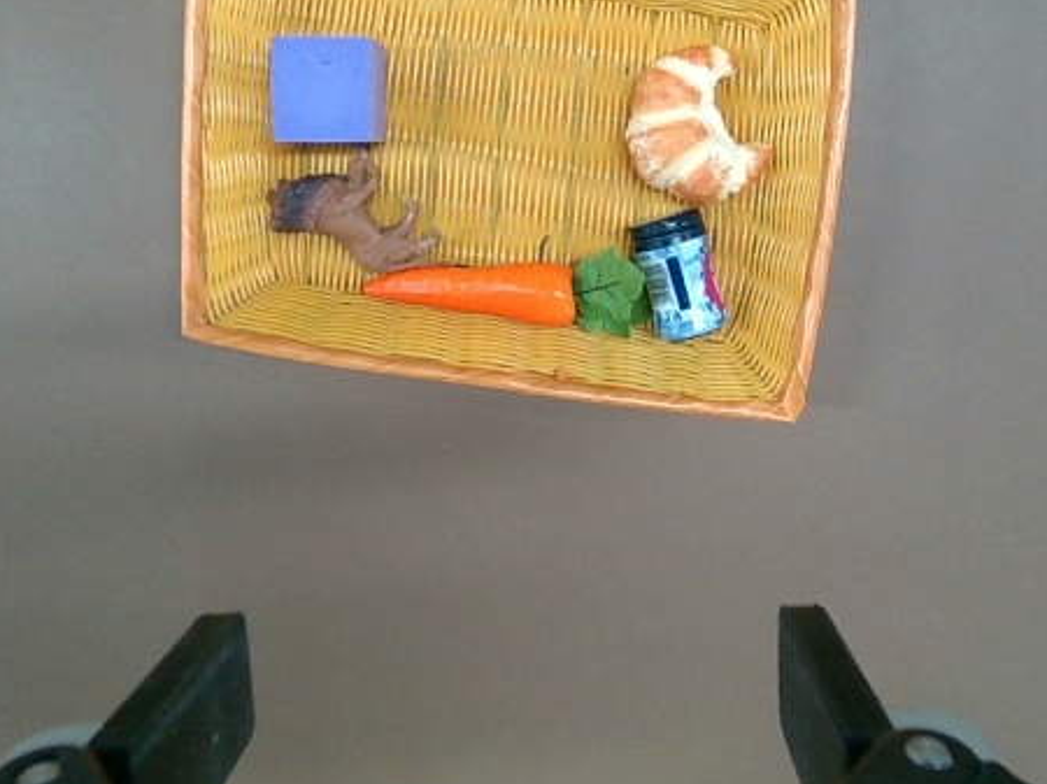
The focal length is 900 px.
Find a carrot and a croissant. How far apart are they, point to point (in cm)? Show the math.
Carrot: pixel (529, 291), depth ≈ 58.3 cm
Croissant: pixel (682, 150), depth ≈ 55.6 cm
Difference in the image plane ≈ 13.0 cm
Depth difference = 58.3 - 55.6 = 2.7 cm
Straight-line distance = sqrt(difference in the image plane^2 + depth difference^2) = sqrt(13.0^2 + 2.7^2) = 13.3 cm
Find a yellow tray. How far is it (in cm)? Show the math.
Pixel: (517, 17)
Opposite edges: (185, 104), (838, 189)
Size in the image = sqrt((838 - 185)^2 + (189 - 104)^2) = 659 px
Actual size ≈ 39.3 cm
Distance = focal length * actual size / size in the image = 900 * 39.3 / 659 = 53.7 cm
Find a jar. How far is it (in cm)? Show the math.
Pixel: (673, 250)
Opposite edges: (662, 219), (696, 336)
Size in the image = sqrt((696 - 662)^2 + (336 - 219)^2) = 122 px
Actual size ≈ 7.7 cm
Distance = focal length * actual size / size in the image = 900 * 7.7 / 122 = 56.8 cm
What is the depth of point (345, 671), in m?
0.641
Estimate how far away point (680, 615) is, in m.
0.638
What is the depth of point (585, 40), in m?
0.588
